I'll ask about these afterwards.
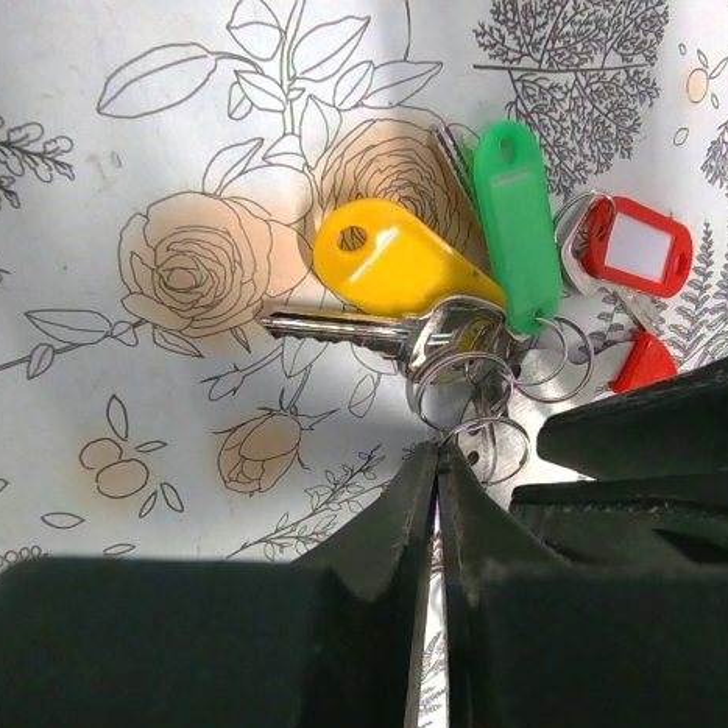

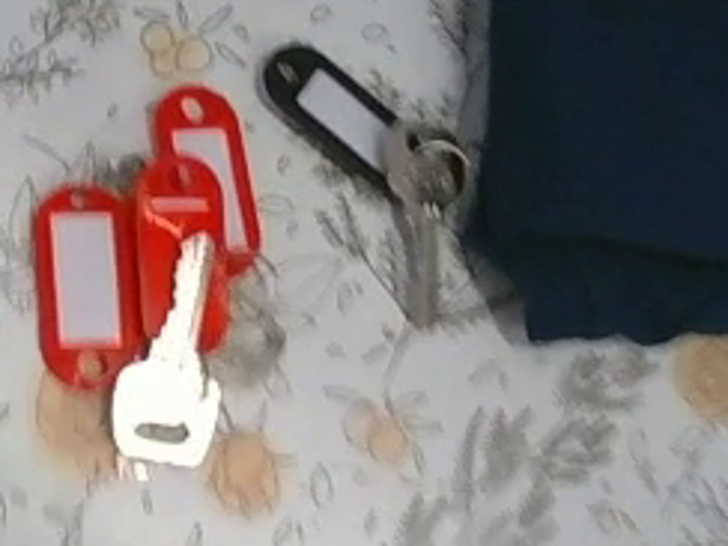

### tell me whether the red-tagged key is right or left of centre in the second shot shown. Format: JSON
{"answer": "left"}

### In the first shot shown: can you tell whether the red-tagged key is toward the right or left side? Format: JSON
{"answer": "right"}

